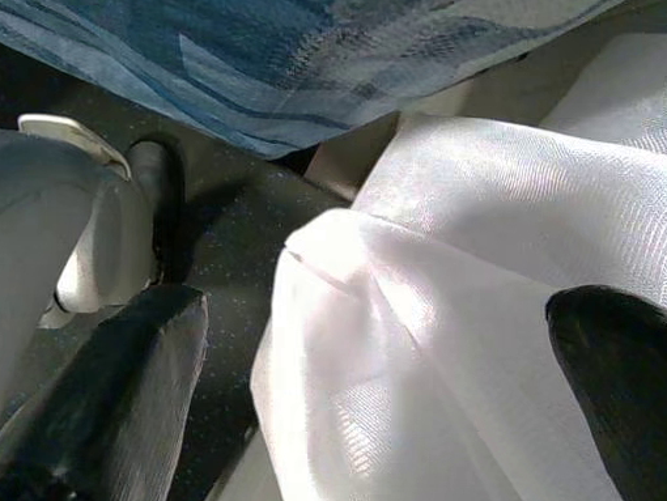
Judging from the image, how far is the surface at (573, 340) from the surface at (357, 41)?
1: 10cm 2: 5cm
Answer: 1
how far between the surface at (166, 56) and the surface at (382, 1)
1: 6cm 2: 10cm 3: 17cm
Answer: 2
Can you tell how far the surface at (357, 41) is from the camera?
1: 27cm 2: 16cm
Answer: 2
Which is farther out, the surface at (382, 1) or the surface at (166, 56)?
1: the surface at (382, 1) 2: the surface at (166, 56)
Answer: 2
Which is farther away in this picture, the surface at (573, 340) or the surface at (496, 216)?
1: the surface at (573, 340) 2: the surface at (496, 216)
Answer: 2
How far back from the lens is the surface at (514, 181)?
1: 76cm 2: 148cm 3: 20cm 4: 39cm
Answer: 3
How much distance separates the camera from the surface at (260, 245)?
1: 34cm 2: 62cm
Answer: 2
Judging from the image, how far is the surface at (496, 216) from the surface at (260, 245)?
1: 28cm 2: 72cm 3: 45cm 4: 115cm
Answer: 3
